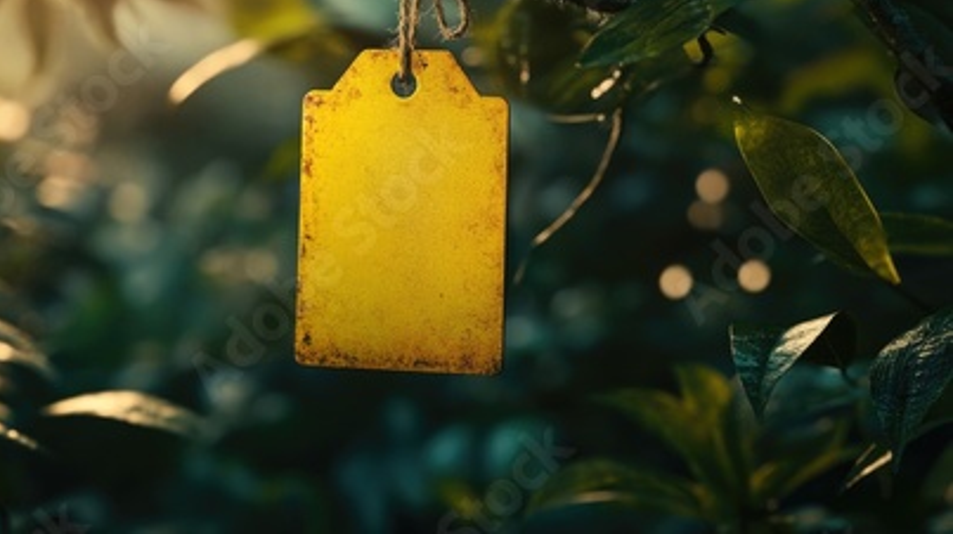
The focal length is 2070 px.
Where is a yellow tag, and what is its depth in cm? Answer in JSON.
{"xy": [403, 220], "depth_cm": 64.5}
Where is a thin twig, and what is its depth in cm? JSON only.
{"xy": [582, 194], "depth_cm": 67.1}
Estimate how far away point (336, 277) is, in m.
0.645
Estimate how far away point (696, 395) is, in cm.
79.2
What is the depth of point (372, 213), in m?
0.648
